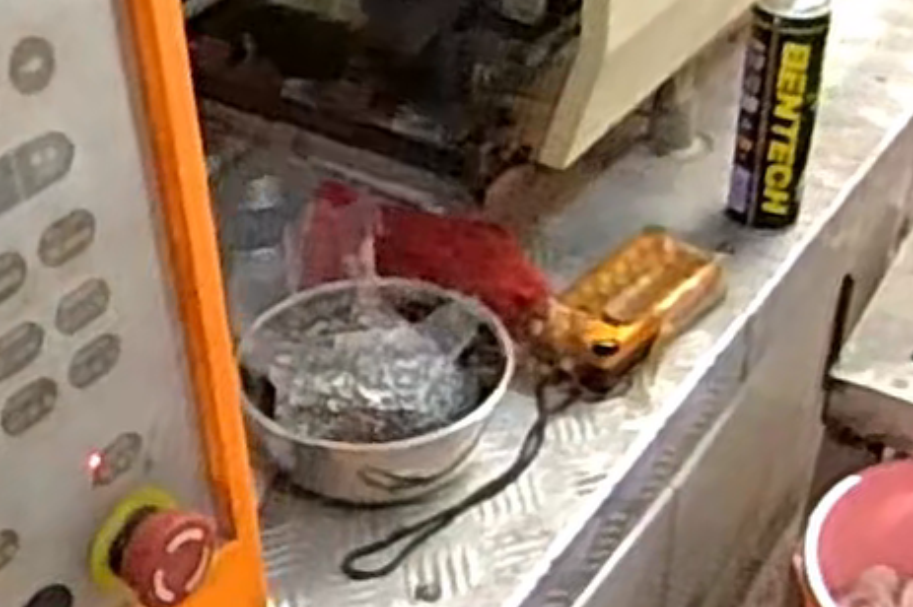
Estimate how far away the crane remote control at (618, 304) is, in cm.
109.9
